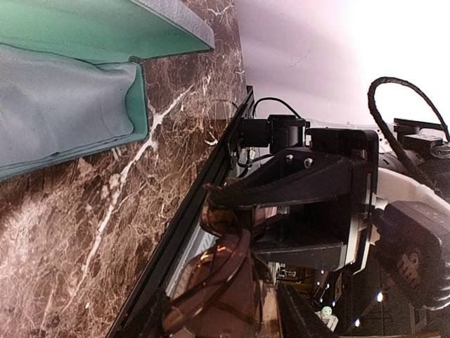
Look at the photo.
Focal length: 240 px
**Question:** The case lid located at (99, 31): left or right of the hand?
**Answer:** left

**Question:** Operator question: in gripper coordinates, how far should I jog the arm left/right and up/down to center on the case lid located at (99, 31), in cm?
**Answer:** left: 7.1, up: 11.4

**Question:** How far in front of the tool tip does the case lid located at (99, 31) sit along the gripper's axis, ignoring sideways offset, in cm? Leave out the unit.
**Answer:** 6.9

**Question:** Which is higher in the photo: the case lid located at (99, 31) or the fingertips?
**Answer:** the case lid located at (99, 31)

